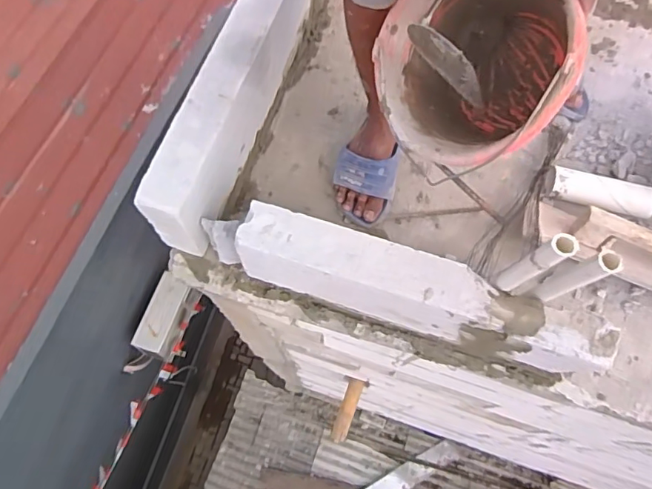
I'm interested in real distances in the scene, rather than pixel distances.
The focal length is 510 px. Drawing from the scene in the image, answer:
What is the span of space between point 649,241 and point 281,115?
70.5 centimetres

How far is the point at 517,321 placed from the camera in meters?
0.707

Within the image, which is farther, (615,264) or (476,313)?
(476,313)

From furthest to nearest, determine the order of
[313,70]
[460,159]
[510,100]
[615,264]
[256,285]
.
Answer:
[313,70] > [256,285] > [510,100] > [460,159] > [615,264]

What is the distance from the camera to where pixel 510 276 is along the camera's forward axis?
0.694 meters

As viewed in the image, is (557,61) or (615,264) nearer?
(615,264)

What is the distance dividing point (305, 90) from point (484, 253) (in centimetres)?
49.6

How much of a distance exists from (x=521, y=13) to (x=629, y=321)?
0.575 meters

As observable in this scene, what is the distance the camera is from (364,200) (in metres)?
0.959

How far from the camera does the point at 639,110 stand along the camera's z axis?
1.044 meters

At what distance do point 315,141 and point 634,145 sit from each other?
2.088ft

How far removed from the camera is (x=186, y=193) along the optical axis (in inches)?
29.53

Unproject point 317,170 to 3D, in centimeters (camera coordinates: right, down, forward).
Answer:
(-1.7, -14.7, 99.9)

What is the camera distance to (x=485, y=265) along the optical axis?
33.93 inches

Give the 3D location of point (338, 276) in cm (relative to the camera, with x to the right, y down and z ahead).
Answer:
(1.9, 4.6, 72.7)

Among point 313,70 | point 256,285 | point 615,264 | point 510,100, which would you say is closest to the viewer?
point 615,264

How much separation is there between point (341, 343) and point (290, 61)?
0.672 metres

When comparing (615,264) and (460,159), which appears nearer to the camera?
(615,264)

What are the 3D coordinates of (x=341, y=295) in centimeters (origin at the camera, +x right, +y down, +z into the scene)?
(2.5, 8.3, 82.6)

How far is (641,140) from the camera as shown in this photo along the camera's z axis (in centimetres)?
101.6

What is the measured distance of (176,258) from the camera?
0.948m

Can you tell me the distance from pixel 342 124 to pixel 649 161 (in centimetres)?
60.8

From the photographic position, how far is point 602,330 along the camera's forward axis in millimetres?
710
